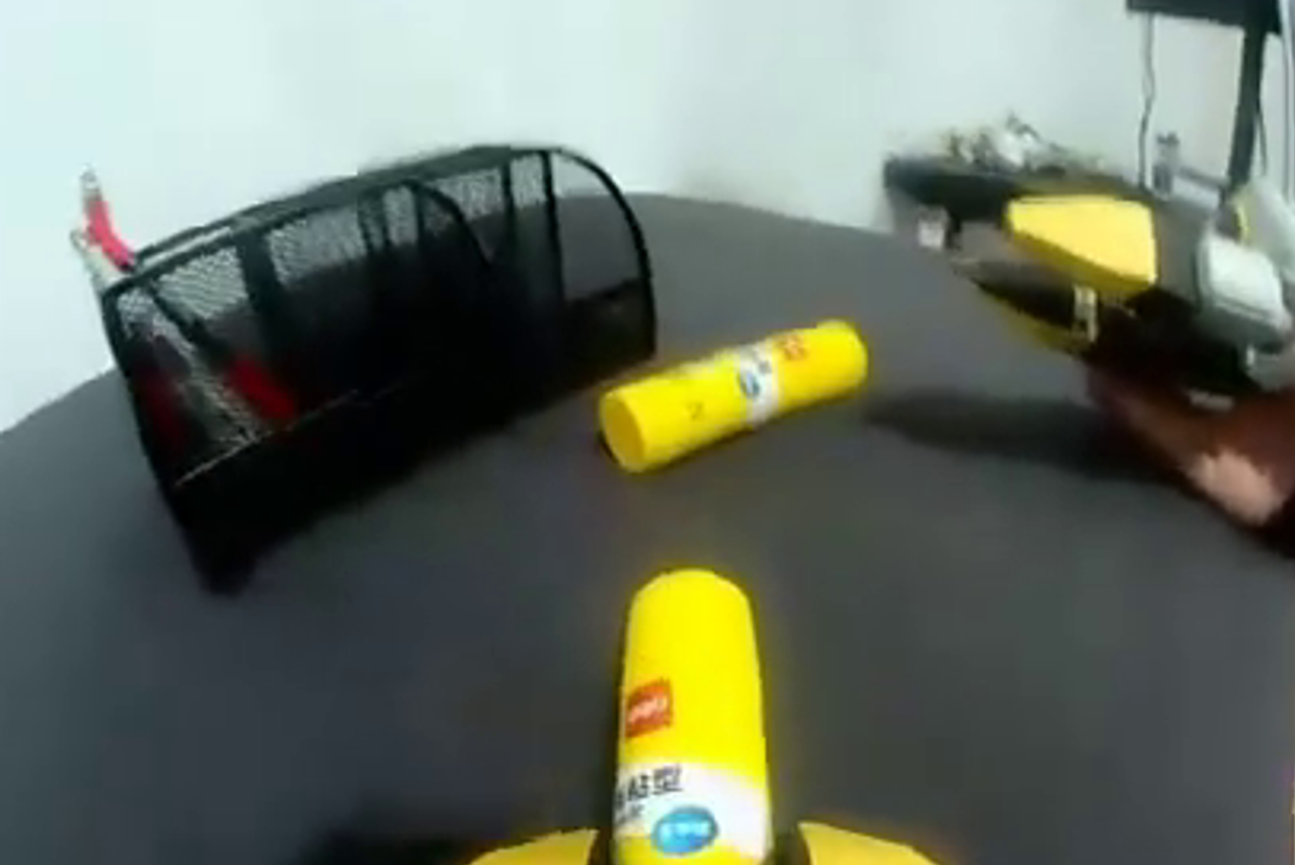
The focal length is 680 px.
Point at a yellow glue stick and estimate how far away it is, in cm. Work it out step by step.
Pixel: (658, 419)
Edge pixels: (721, 356), (745, 429)
Size in the image = √((745 - 721)² + (429 - 356)²) = 77 px
Actual size ≈ 2.8 cm
Distance from the camera = focal length × actual size / size in the image = 680 × 2.8 / 77 = 24.7 cm
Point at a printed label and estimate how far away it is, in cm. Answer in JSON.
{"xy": [645, 710], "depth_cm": 13.0}
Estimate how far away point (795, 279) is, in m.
0.42
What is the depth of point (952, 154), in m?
1.12
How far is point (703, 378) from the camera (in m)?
0.24
